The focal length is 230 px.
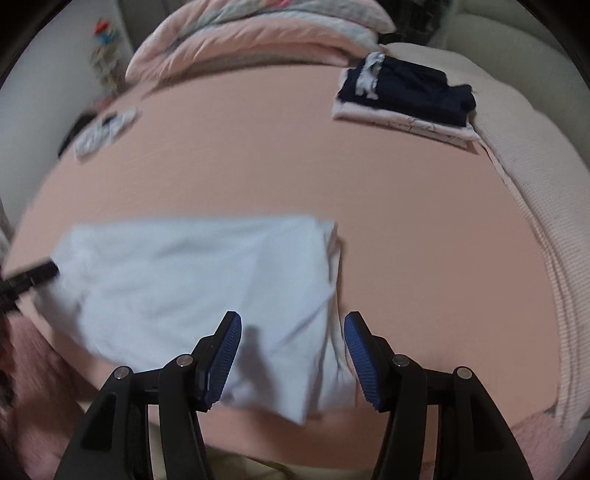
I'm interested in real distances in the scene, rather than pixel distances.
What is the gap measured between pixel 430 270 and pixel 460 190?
133 mm

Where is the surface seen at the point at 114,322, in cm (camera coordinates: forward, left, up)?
(16.7, 18.0, -6.7)

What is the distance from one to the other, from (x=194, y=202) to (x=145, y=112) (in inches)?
22.53

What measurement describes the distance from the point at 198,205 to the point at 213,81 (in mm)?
565

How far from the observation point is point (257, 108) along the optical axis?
1.170 feet

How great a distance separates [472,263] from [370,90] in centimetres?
27.2

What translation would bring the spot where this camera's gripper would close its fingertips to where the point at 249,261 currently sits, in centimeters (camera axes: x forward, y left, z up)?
(4.5, 3.6, 3.1)

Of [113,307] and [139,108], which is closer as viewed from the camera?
[113,307]

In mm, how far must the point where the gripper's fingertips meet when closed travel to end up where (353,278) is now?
76

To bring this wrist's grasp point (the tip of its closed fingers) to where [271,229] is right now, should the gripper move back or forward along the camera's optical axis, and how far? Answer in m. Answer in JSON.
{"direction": "forward", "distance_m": 0.053}

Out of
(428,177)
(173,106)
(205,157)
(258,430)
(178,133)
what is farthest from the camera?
(173,106)

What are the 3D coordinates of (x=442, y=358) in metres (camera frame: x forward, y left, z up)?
(0.141, -0.121, -0.083)

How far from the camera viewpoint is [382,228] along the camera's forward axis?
8.08 inches

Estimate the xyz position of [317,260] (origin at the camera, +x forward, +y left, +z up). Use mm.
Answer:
(160, -17, -3)

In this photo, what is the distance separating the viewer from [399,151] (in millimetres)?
260

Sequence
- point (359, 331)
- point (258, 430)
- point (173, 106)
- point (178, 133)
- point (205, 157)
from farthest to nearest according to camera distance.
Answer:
1. point (173, 106)
2. point (178, 133)
3. point (205, 157)
4. point (258, 430)
5. point (359, 331)

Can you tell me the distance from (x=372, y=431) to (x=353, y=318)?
104mm

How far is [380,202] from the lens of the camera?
8.69 inches

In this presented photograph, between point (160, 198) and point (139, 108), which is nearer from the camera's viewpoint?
point (160, 198)

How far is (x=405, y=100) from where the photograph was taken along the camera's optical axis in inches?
9.82

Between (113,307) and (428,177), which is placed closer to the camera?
(113,307)

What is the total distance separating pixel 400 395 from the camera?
5.6 centimetres

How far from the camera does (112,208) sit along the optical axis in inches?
10.94

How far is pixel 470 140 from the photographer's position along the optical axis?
24.2cm

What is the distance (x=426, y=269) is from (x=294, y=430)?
0.570 ft

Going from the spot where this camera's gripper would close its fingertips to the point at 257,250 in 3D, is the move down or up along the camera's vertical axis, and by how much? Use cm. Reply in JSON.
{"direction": "up", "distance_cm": 4.0}

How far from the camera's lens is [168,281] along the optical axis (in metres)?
0.180
